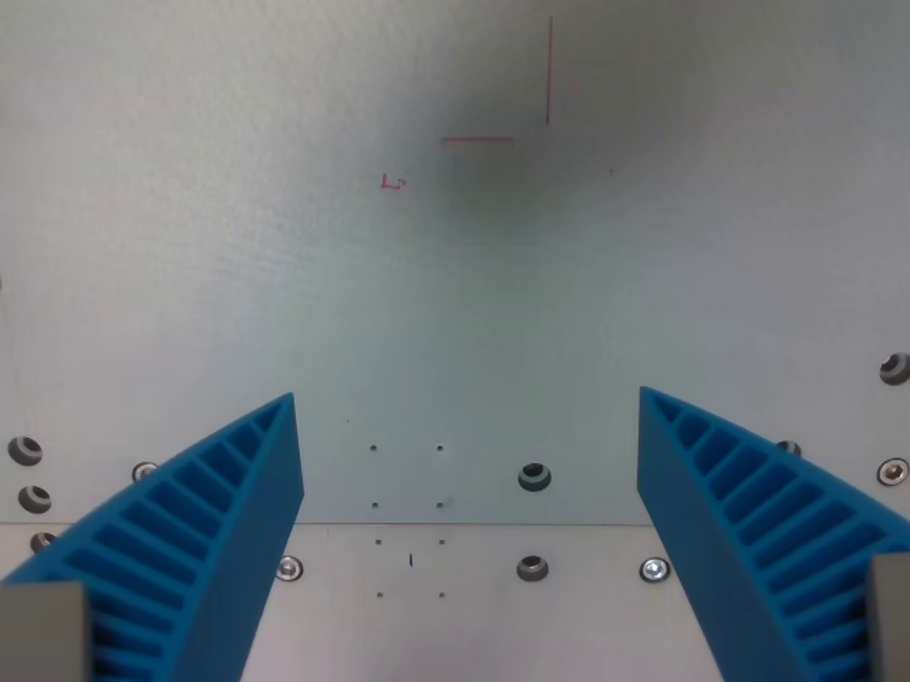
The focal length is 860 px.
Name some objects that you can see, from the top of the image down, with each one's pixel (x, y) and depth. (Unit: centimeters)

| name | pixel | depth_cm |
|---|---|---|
| silver metal screw | [142, 469] | 47.3 |
| silver metal screw | [654, 569] | 49.6 |
| silver metal screw | [289, 569] | 49.6 |

